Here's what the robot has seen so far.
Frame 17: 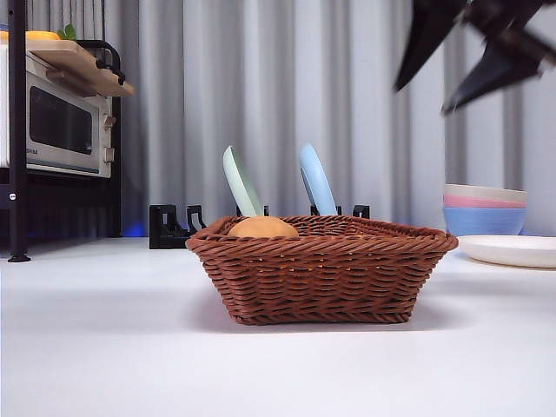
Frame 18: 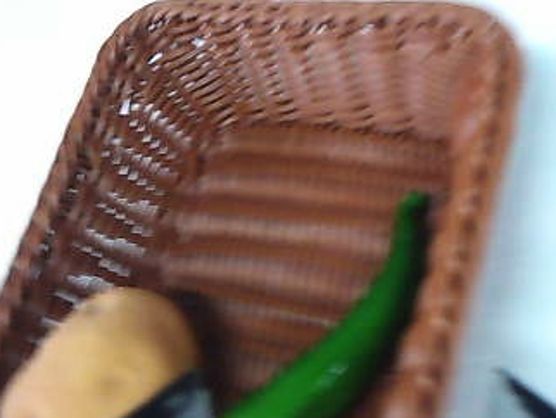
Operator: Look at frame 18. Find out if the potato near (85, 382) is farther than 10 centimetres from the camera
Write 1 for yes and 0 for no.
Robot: 1
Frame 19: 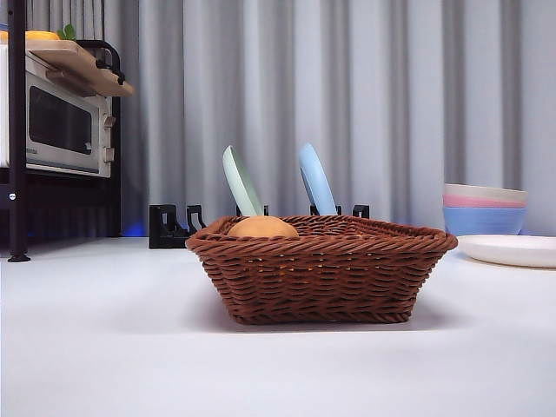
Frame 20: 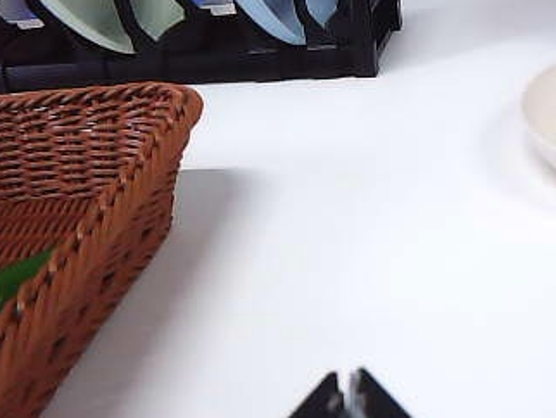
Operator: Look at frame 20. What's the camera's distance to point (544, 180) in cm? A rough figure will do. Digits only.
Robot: 41
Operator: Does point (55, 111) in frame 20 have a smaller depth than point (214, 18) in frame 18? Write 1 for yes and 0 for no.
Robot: 0
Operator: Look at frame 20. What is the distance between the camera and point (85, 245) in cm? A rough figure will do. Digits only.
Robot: 31
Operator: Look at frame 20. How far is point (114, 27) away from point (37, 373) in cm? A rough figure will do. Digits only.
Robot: 42
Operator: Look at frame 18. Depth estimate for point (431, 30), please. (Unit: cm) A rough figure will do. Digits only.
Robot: 32
